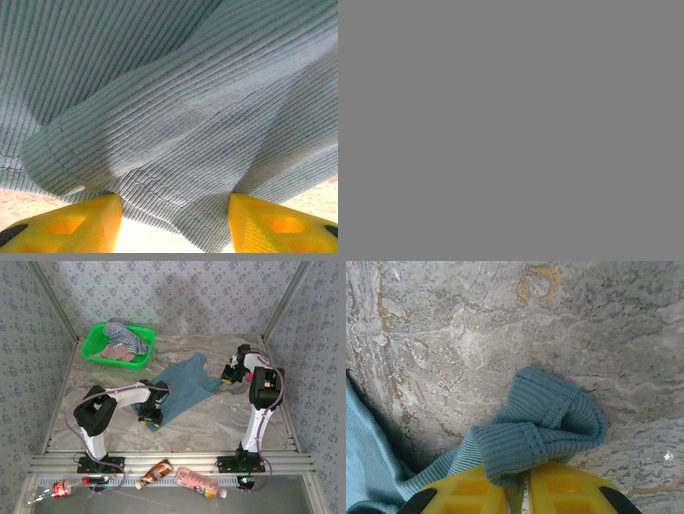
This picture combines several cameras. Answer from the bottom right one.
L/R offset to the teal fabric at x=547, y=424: Right 1 cm.
